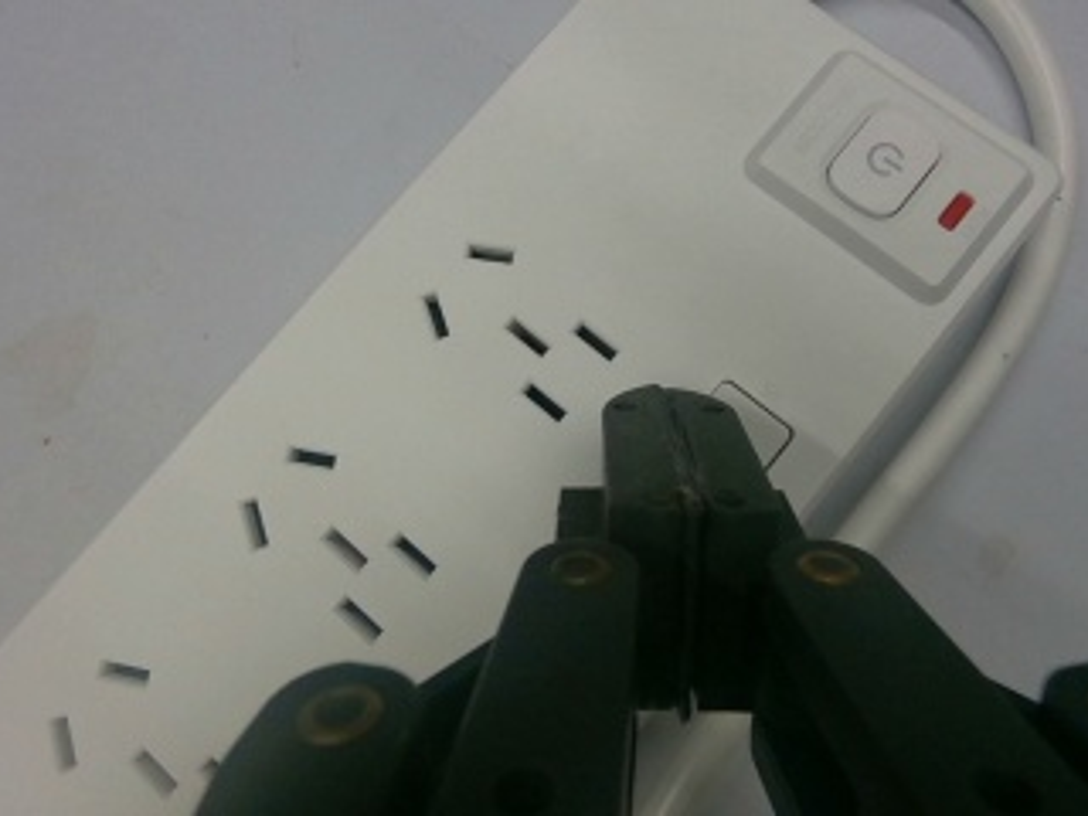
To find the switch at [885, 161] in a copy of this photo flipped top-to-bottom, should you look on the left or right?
right
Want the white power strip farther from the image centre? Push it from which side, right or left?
left
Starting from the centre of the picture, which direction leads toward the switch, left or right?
right
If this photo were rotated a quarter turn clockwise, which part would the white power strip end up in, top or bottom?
bottom
